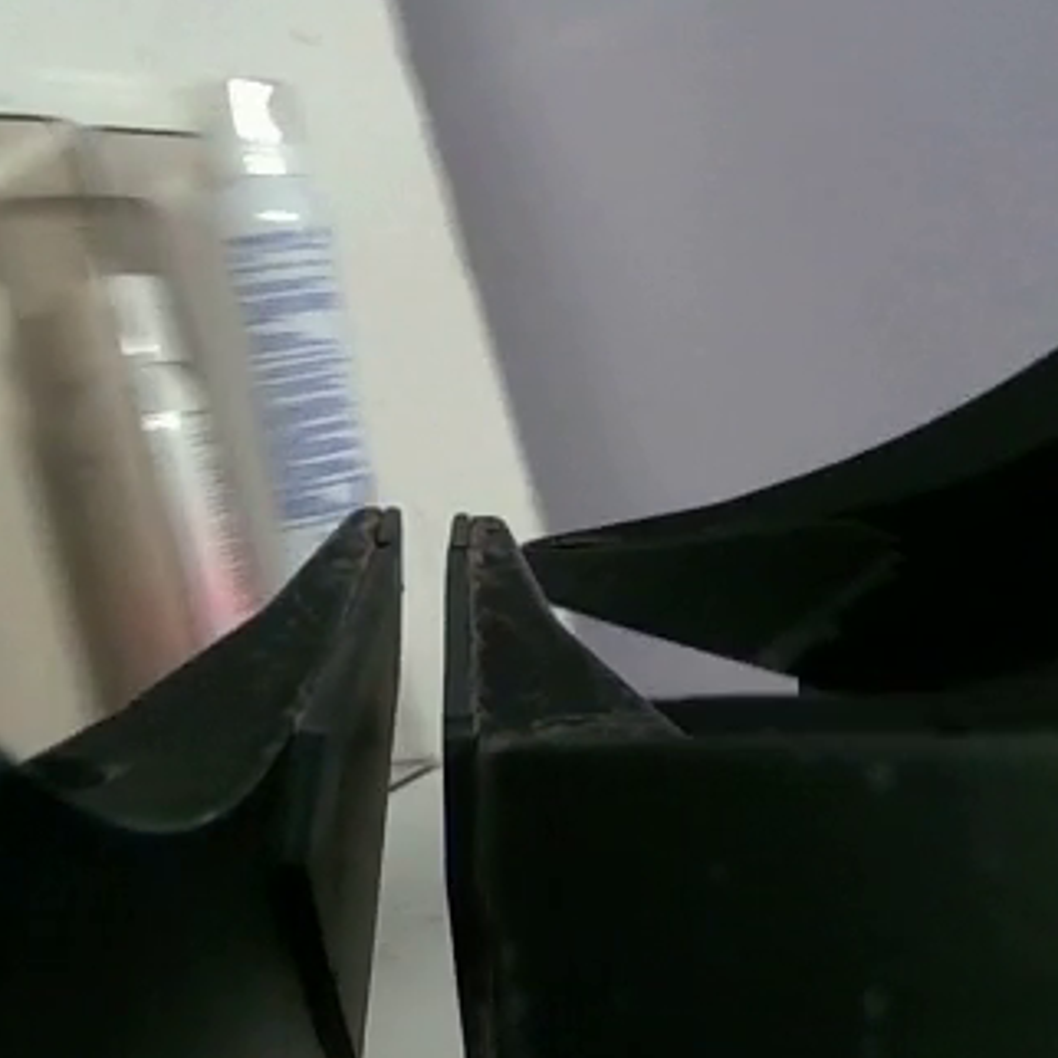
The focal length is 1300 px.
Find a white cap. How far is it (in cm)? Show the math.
Location: (251, 129)
Edges: (199, 131), (301, 126)
Span in the image = √((301 − 199)² + (131 − 126)²) = 102 px
Physical span ≈ 3.3 cm
Depth = focal length × physical span ÷ span in the image = 1300 × 3.3 ÷ 102 = 42.1 cm
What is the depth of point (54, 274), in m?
0.439
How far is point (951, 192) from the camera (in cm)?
55.5
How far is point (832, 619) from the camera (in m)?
0.267
